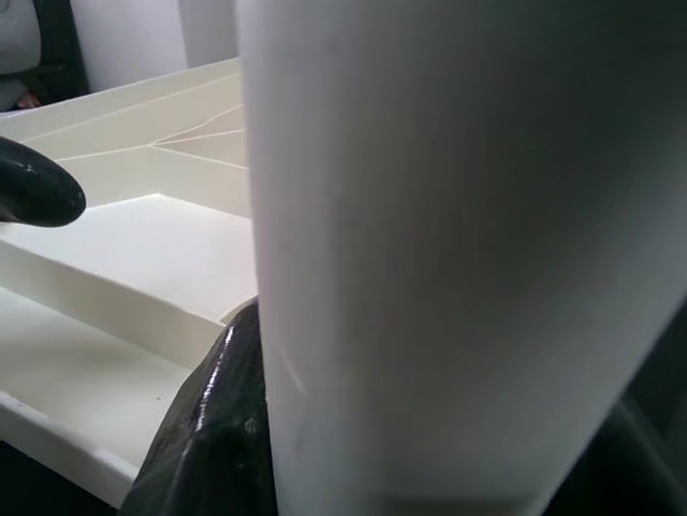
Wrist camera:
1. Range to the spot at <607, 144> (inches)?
about 1.7 in
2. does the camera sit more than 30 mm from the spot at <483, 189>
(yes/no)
yes
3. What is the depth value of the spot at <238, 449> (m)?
about 0.057 m
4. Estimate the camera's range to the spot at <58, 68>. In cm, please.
about 86.6 cm
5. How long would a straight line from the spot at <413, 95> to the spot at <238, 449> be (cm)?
about 4.9 cm
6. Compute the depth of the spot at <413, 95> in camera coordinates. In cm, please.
about 4.3 cm
